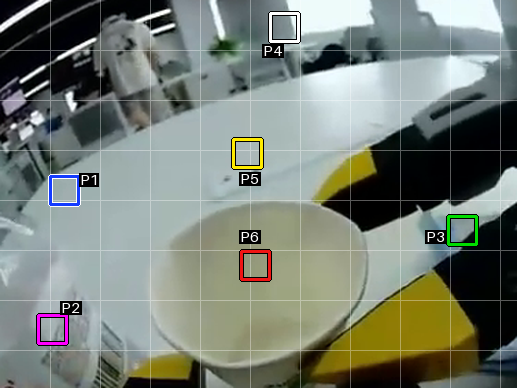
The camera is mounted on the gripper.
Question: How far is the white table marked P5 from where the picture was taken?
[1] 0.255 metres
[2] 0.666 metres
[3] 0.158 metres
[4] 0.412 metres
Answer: 4

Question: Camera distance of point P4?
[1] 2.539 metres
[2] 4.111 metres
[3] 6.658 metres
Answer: 2

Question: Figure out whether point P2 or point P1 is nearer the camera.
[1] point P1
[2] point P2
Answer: 2

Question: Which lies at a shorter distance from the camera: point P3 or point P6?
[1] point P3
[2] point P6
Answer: 2

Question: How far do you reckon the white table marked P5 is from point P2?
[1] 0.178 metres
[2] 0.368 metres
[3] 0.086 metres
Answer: 2

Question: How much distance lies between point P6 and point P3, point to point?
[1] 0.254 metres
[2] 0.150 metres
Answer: 2

